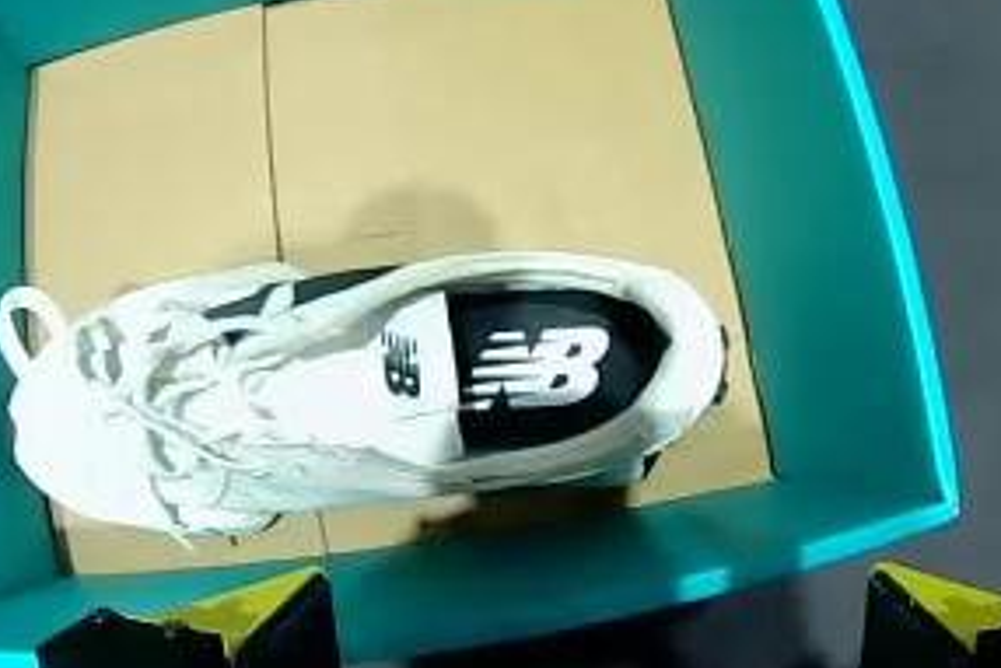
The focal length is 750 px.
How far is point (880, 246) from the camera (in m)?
0.226
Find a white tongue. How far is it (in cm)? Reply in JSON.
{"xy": [386, 393], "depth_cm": 22.2}
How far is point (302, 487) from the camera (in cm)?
22.6
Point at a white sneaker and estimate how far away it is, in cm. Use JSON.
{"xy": [239, 400], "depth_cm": 23.0}
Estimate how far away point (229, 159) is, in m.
0.319
